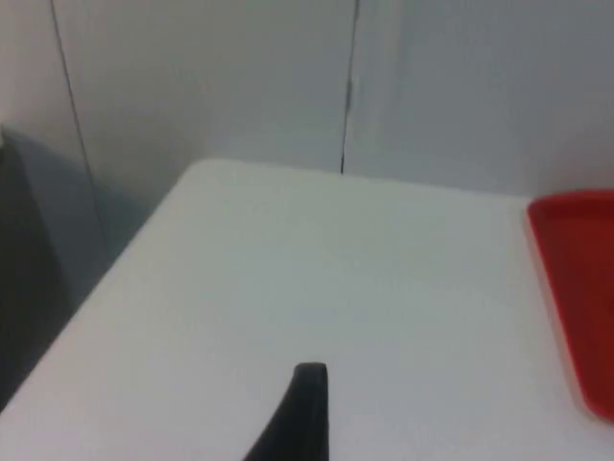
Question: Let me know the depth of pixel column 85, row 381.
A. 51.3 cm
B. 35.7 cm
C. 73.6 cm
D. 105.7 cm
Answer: A

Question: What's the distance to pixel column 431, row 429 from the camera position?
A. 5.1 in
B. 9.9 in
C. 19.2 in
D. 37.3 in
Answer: C

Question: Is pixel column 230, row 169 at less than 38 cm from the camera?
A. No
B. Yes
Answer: A

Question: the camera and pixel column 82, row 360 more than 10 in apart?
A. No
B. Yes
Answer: B

